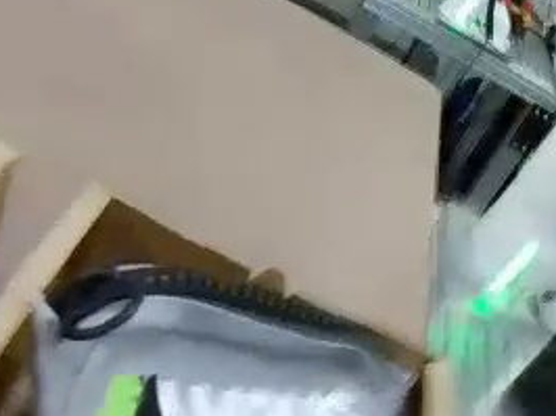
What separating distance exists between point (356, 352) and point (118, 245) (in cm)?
15.4

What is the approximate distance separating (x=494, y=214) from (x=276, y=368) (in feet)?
2.060

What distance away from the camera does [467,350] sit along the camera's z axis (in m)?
0.848

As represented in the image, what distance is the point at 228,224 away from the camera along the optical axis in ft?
1.979

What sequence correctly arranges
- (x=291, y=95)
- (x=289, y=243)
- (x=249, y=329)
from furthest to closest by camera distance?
(x=291, y=95) > (x=289, y=243) > (x=249, y=329)

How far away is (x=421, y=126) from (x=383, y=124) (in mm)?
69

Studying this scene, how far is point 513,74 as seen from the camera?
5.680ft

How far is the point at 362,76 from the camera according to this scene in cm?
94.6

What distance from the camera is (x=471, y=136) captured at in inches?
88.45

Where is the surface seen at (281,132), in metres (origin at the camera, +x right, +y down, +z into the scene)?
(0.003, -0.075, 0.752)

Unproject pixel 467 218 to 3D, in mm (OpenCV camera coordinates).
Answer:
(269, 16, 1057)

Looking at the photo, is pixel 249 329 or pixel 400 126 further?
pixel 400 126

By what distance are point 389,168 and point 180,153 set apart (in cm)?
25.1

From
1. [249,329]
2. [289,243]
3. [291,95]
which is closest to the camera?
[249,329]

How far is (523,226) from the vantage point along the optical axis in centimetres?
91.4

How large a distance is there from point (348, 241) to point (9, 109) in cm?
30.7

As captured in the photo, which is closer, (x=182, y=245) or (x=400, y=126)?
(x=182, y=245)

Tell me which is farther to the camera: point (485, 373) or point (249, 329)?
point (485, 373)

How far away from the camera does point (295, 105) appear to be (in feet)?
2.641

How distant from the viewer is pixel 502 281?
931mm

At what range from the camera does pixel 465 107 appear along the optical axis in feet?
7.713

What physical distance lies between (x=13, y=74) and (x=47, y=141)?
87 millimetres

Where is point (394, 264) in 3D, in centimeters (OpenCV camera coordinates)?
(10.2, 5.0, 66.4)
